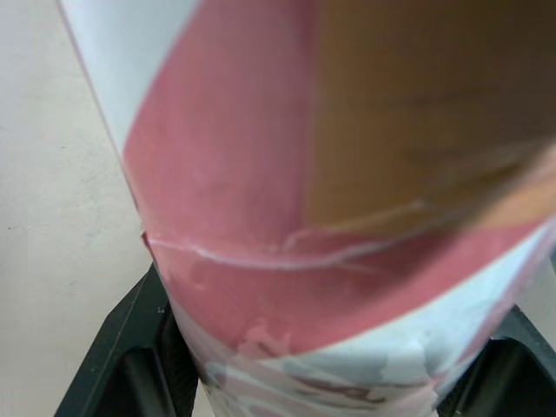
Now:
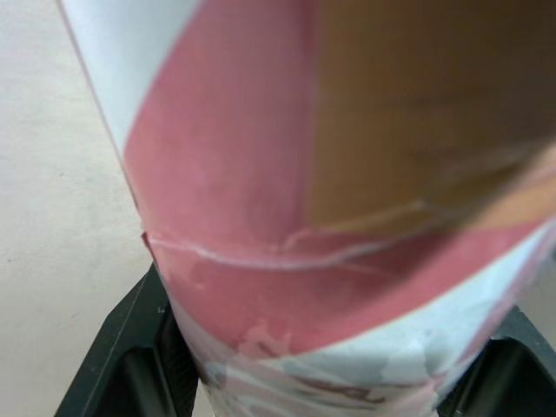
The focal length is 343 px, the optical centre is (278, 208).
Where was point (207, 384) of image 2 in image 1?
on the gripper
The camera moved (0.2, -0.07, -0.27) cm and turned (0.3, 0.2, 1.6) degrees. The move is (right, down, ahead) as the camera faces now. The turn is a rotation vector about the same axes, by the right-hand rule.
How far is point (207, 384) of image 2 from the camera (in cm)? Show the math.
Same point in image 1: it moves with the camera, so can't triangulate
Depth ≈ 7.2 cm
